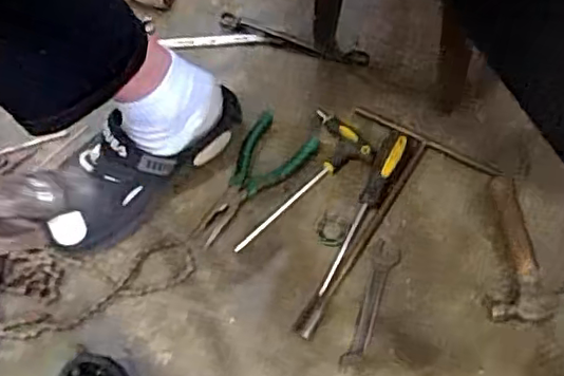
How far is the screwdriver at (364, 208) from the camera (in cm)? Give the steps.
Edges: (399, 134), (323, 300)
Physical size across the line of sight ≈ 21.5 cm
Apparent size = √((399 - 323)² + (300 - 134)²) = 183 px
Focal length ≈ 620 px
Depth = focal length × physical size / apparent size = 620 × 21.5 / 183 = 72.8 cm
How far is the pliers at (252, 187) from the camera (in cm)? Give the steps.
Edges: (202, 243), (318, 137)
Physical size across the line of sight ≈ 19.3 cm
Apparent size = √((318 - 202)² + (243 - 137)²) = 157 px
Depth = focal length × physical size / apparent size = 620 × 19.3 / 157 = 76.2 cm
